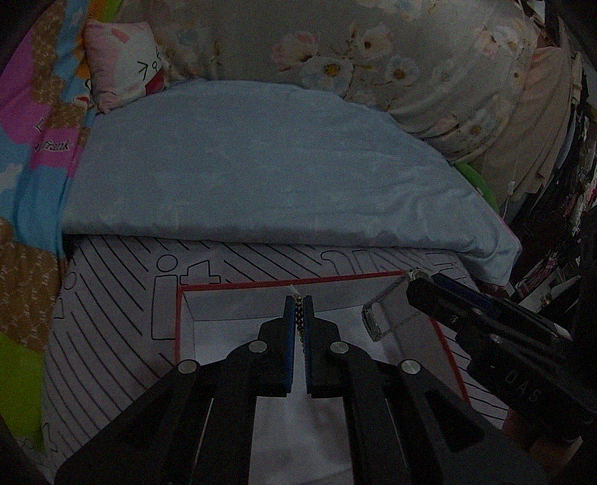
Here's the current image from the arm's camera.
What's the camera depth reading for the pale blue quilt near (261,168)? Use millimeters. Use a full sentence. The depth of the pale blue quilt near (261,168) is 354 millimetres.
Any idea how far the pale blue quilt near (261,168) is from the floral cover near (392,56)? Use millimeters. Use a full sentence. Measured point to point, the pale blue quilt near (261,168) and the floral cover near (392,56) are 880 millimetres apart.
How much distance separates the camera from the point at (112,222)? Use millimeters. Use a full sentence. The image puts the point at (112,222) at a depth of 211 millimetres.
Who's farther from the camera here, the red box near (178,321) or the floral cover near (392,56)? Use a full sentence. Between the red box near (178,321) and the floral cover near (392,56), the greater distance from the camera belongs to the floral cover.
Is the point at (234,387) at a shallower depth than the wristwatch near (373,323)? yes
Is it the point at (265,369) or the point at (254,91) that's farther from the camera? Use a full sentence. Between the point at (265,369) and the point at (254,91), the one lying at greater depth is the point at (254,91).
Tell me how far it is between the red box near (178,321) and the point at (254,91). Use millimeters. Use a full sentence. Measured in 3D, the distance from the red box near (178,321) to the point at (254,91) is 843 millimetres.
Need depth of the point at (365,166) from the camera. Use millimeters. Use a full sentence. In this image, the depth of the point at (365,166) is roughly 474 millimetres.
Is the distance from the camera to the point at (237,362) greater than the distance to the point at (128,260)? no
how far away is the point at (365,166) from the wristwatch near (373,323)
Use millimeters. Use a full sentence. As the crow flies, the wristwatch near (373,323) to the point at (365,166) is 390 millimetres.
